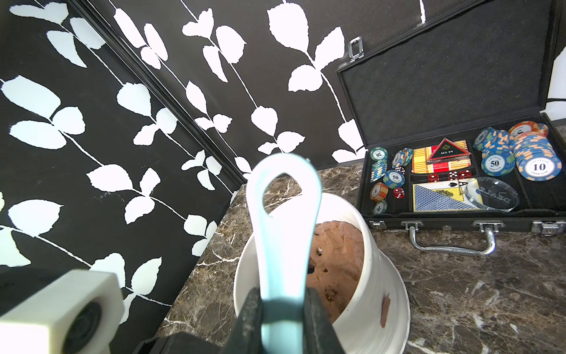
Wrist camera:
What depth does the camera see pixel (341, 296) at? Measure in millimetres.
246

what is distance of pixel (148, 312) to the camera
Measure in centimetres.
57.5

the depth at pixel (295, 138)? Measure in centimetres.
62.1

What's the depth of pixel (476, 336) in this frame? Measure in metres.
0.247

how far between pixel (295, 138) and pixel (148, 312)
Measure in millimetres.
649

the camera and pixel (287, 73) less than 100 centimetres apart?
yes

